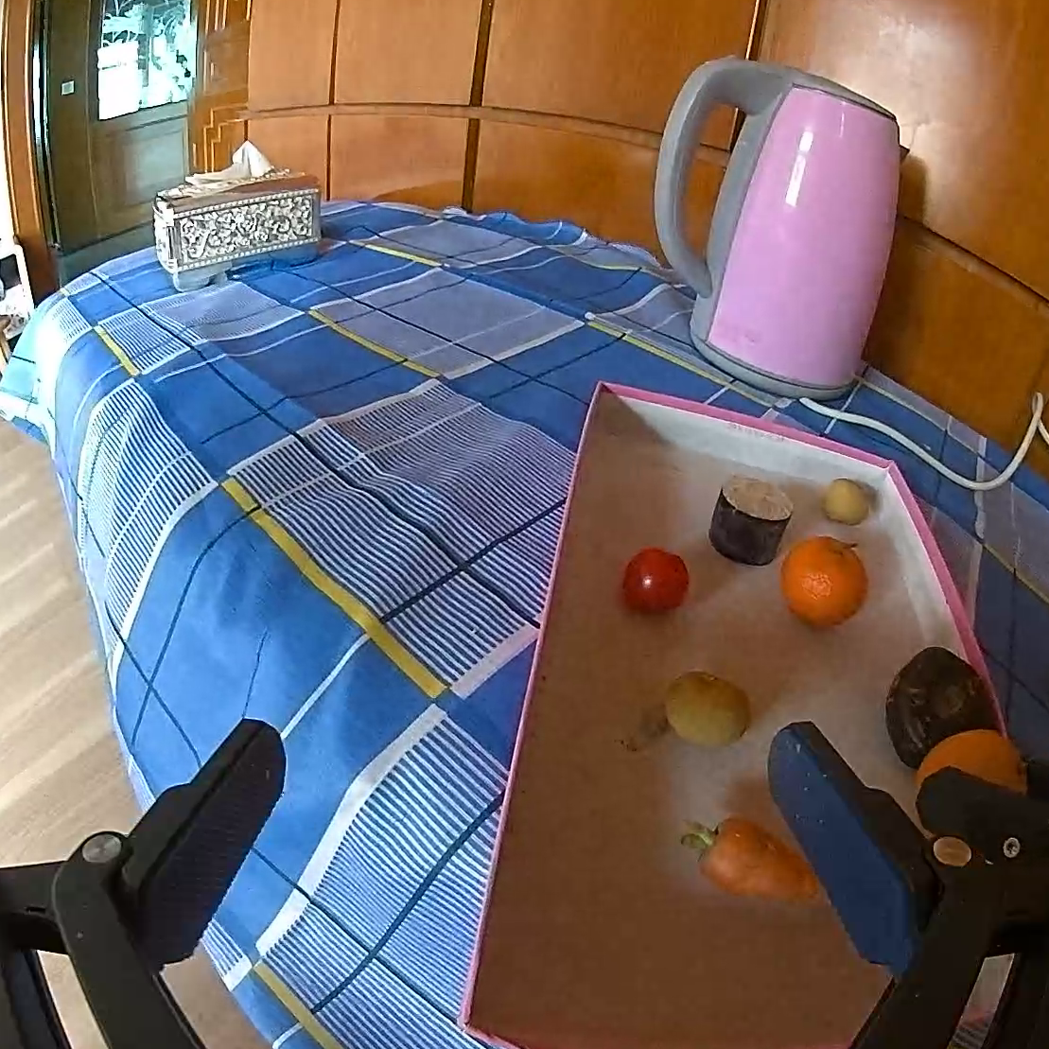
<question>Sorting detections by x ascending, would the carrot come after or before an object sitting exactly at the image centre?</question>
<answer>After.</answer>
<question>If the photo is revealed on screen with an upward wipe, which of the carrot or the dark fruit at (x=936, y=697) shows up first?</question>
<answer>The carrot.</answer>
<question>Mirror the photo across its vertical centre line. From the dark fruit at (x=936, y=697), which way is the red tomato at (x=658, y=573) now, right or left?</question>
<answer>Right.</answer>
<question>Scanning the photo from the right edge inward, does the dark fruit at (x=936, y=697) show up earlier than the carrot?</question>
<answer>Yes.</answer>
